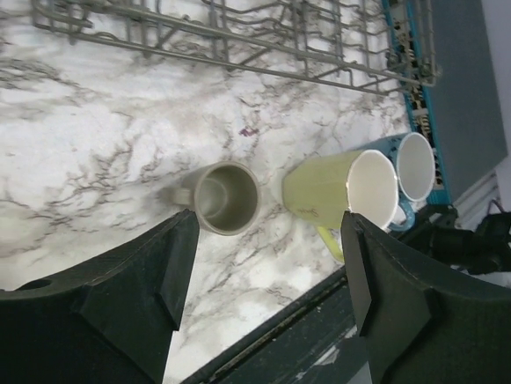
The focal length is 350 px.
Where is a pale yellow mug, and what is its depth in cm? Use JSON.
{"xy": [343, 192], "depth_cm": 32.0}
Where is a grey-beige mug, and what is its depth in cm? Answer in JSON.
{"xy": [222, 190], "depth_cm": 35.0}
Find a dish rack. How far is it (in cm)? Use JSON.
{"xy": [317, 22], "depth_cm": 46.1}
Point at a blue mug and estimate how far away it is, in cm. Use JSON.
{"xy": [409, 151], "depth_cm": 42.9}
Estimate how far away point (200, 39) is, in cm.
35.2
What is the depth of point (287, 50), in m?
0.412
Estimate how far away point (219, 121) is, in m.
0.364
